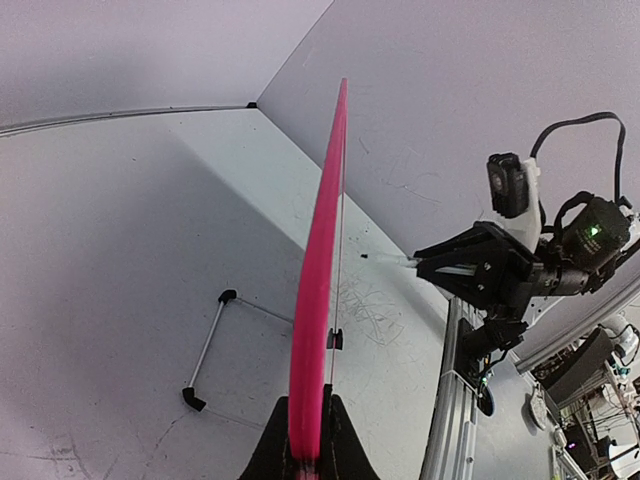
As for the point at (253,56) and the point at (300,236), the farther away is the point at (253,56).
With the point at (365,333) set to zero depth, the point at (263,92) sits at 35.2 cm.
The image puts the point at (538,272) at a depth of 25.0 cm.
The camera sees the point at (212,290) at a depth of 39.1 cm.
By my estimate, the point at (161,394) is 26.8 cm from the camera.
